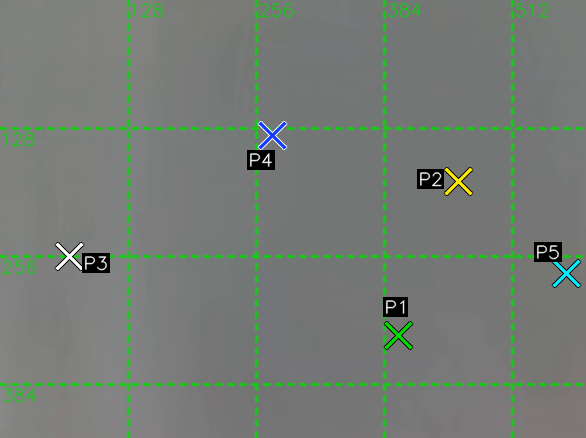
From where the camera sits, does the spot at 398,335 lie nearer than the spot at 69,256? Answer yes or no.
Yes.
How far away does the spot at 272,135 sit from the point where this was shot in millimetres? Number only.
450
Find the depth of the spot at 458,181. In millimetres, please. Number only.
390
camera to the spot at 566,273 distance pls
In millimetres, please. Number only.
365
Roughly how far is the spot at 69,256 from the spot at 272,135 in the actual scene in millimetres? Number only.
185
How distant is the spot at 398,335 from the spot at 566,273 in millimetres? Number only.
94
